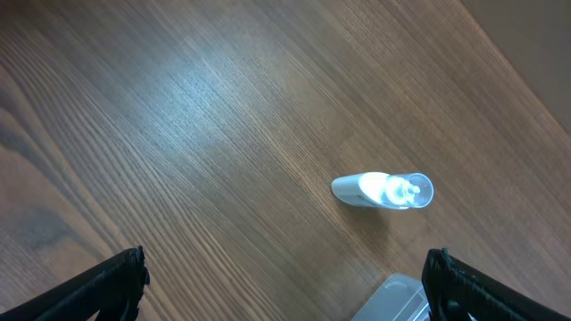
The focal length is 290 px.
### State the distance between the gripper fingertips and the white dropper bottle. Measure in centimetres. Leave out the unit.
20.6

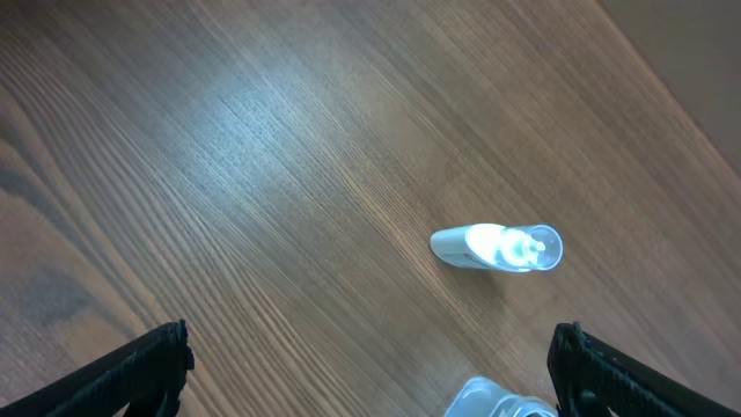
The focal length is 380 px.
### State the distance between the gripper fingertips and the white bottle seen at column 482, row 247. Measure in centimetres. Leave out the unit.
20.6

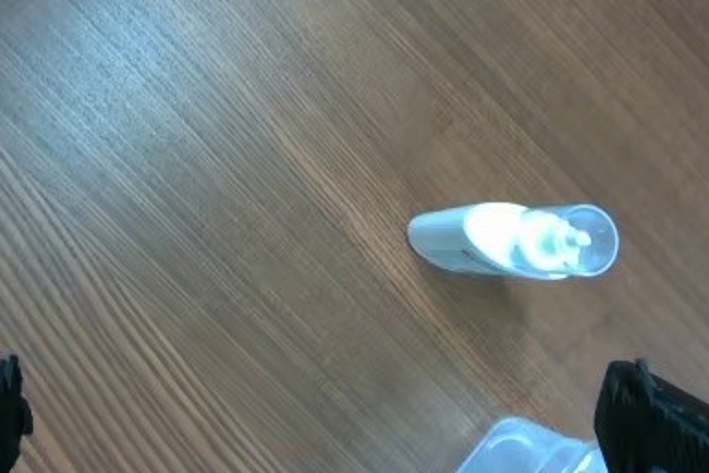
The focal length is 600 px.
### State the distance between the gripper fingertips and the white dropper bottle. Measure in centimetres. Leave out the unit.
20.5

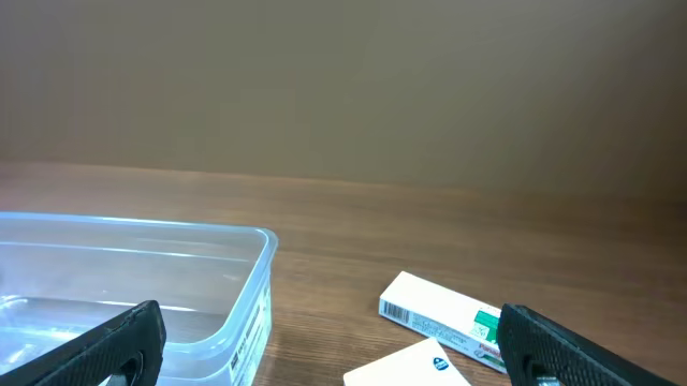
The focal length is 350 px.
### State the distance between the gripper fingertips and the container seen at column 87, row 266. Measure in centimetres. Leave out the unit.
34.1

